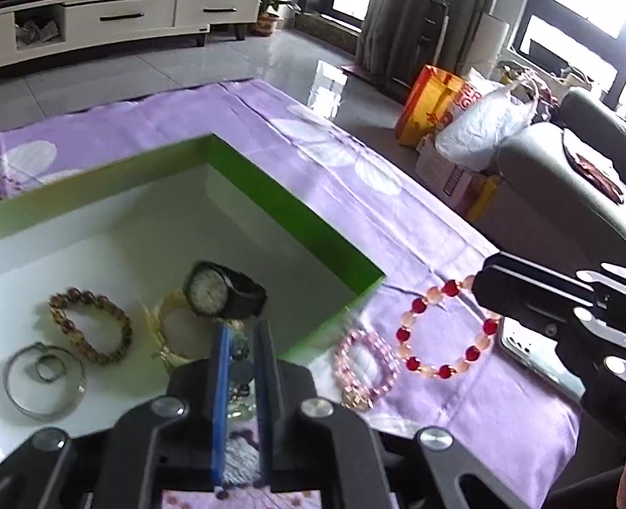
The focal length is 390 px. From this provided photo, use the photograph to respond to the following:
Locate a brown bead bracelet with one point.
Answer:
[92, 320]

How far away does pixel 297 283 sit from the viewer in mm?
333

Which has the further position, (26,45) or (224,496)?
(26,45)

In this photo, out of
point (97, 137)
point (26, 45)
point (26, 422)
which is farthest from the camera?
point (26, 45)

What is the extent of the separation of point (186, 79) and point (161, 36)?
530 mm

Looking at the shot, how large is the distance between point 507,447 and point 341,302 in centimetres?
20.4

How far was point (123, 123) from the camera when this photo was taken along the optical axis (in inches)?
17.22

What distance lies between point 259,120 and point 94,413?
0.446 meters

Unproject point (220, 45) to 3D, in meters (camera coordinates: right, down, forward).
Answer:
(-0.512, -1.254, 2.019)

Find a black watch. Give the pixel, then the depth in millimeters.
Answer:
(221, 292), 238 millimeters

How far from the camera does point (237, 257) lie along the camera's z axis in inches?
13.29

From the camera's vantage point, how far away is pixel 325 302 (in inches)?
12.53

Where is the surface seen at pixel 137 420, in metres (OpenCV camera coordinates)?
(-0.036, 0.036, 0.071)

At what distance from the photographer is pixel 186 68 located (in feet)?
5.513

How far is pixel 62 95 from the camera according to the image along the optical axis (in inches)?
48.64

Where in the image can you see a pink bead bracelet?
(365,364)

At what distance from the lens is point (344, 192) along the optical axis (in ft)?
1.505

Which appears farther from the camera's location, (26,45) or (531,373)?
(26,45)

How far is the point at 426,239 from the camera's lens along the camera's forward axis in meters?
0.441

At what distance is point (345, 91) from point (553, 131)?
1160 millimetres
